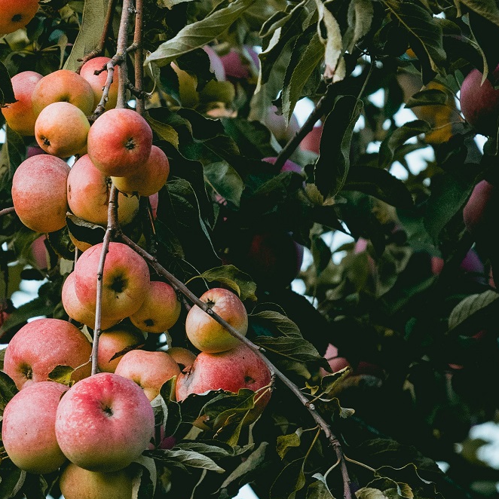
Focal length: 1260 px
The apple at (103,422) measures 69 millimetres across.
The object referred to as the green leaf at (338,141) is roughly 86 millimetres long.
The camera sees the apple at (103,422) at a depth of 853 millimetres.
